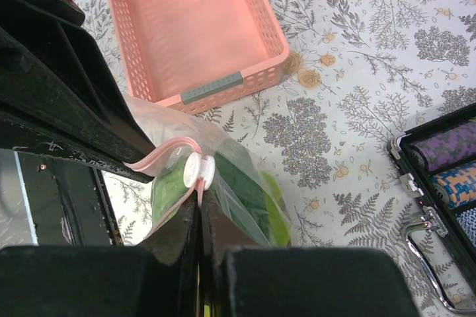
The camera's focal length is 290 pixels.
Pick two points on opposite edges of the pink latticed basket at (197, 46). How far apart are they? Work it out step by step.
True size ≈ 22.5 cm
Edge pixels: (121, 57), (287, 57)
Size in the image = 287 − 121 = 166 px
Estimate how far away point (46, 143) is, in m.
0.110
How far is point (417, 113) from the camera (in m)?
0.370
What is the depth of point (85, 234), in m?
0.438
